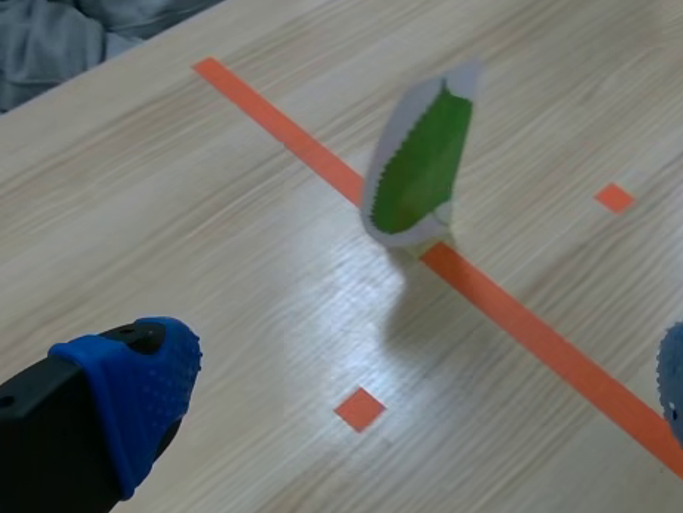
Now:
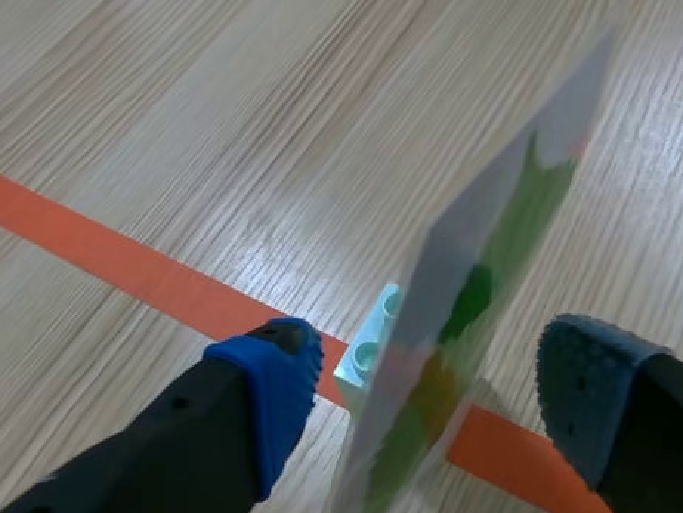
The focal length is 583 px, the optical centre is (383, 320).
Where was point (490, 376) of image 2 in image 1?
[452, 228]
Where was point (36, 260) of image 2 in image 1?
[251, 126]
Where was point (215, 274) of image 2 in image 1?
[338, 155]
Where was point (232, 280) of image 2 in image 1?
[347, 160]
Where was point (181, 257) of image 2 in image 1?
[324, 143]
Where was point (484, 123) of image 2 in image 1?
[506, 121]
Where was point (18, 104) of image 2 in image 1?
[261, 47]
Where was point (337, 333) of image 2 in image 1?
hidden
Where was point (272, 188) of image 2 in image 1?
[382, 124]
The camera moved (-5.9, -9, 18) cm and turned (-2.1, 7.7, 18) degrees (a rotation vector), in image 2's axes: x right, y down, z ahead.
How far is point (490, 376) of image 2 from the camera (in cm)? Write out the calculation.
Same point in image 1: (452, 228)
Lens distortion: small
Corrected for the turn = (452, 228) rotated by (2.1, -7.7, -18) degrees = (340, 202)
Shift in y = 202 − 376 = -174 px
Pixels from centre = 202 − 320 = -118 px
Depth = (focal length × move down − pixels from centre × move ahead) ÷ shift = (583 × (-9) − (-118) × 18) ÷ (-174) = (-5247 − (-2124)) ÷ (-174) = -3123 ÷ (-174) = 17.9 cm
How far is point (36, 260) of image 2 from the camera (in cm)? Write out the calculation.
Same point in image 1: (251, 126)
Lens distortion: small
Corrected for the turn = (251, 126) rotated by (2.1, -7.7, -18) degrees = (103, 159)
Shift in y = 159 − 260 = -101 px
Pixels from centre = 159 − 320 = -161 px
Depth = (focal length × move down − pixels from centre × move ahead) ÷ shift = (583 × (-9) − (-161) × 18) ÷ (-101) = (-5247 − (-2898)) ÷ (-101) = -2349 ÷ (-101) = 23.3 cm
